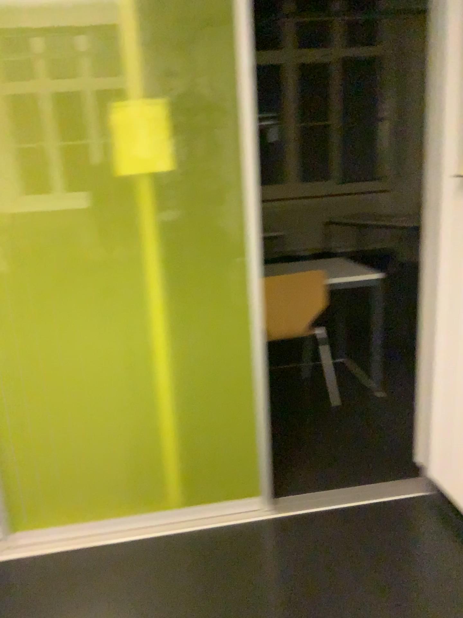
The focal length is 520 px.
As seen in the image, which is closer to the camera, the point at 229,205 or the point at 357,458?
the point at 229,205

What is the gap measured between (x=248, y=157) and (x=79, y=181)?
1.90ft

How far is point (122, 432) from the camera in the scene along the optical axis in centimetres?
198

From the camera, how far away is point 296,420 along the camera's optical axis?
2812 millimetres

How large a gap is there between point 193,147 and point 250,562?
1470 millimetres

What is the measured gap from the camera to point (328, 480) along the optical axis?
7.48 ft

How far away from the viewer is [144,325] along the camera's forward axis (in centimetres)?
189

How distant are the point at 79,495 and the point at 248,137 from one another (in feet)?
4.86

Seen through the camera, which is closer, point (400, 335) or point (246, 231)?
point (246, 231)

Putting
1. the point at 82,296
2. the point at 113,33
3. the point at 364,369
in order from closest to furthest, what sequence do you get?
the point at 113,33 < the point at 82,296 < the point at 364,369

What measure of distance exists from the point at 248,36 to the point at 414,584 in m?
1.88

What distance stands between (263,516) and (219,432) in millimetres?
394

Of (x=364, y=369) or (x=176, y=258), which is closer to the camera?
(x=176, y=258)

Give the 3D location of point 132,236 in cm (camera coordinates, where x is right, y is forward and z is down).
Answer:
(-34, 181, -23)

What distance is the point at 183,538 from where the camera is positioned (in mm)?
1985

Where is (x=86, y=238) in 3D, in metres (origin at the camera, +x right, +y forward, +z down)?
(-0.50, 1.79, -0.22)

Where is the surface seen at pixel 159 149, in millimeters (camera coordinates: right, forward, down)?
(-241, 1750, -516)

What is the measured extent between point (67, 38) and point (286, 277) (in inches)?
60.7

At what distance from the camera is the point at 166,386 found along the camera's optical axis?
1962 mm

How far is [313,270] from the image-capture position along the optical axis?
9.06 feet

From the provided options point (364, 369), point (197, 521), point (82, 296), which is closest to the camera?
point (82, 296)

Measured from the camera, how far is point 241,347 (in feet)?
6.37

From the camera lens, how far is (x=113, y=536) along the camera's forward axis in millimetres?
2010
